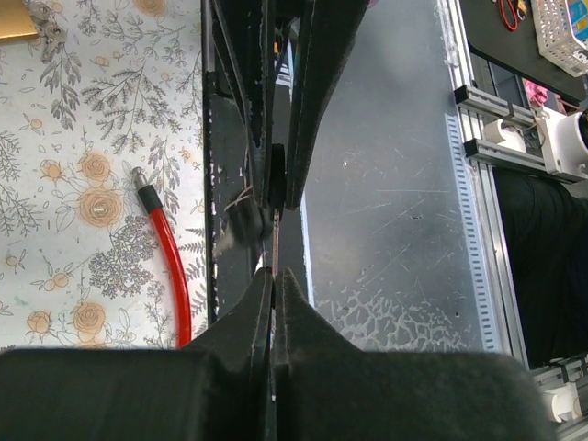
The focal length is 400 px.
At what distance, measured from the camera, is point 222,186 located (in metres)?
0.46

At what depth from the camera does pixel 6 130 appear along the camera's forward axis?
1.151 feet

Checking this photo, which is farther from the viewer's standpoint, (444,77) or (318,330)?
(444,77)

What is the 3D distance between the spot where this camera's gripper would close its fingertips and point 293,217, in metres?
0.35

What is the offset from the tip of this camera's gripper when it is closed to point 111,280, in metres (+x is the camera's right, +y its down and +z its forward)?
(-0.168, 0.037, 0.222)

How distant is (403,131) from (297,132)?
1.896 feet

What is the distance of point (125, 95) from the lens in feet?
1.38

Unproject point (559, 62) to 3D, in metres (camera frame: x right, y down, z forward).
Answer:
(0.743, -0.445, 1.128)

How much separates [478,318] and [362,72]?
0.45 m

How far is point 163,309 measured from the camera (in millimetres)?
391

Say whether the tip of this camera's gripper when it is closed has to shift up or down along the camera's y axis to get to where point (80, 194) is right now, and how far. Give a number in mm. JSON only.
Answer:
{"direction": "up", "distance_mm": 46}

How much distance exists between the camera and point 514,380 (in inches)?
1.31

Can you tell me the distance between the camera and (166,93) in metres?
0.45

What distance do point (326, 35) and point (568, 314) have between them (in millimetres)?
992

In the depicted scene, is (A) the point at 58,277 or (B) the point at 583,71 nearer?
(A) the point at 58,277

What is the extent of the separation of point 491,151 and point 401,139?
0.23 metres

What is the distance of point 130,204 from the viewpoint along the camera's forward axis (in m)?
0.40

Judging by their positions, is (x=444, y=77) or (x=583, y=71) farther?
(x=583, y=71)

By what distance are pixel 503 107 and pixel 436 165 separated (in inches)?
10.38

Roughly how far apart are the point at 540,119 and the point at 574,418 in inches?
23.98

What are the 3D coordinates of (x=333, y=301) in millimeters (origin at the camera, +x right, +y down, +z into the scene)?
(49, 104, 505)

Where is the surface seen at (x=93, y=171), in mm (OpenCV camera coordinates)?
(-199, -49, 384)

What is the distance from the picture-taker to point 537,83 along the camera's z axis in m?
1.06

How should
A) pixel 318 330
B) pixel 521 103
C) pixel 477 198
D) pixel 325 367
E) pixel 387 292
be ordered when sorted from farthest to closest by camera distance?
pixel 521 103 → pixel 477 198 → pixel 387 292 → pixel 318 330 → pixel 325 367

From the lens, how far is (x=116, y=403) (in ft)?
0.10

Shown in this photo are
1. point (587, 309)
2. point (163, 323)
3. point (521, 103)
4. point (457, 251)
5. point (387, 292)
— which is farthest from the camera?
point (521, 103)

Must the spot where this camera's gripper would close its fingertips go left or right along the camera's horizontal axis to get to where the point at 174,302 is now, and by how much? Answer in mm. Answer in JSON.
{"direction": "left", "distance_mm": 115}
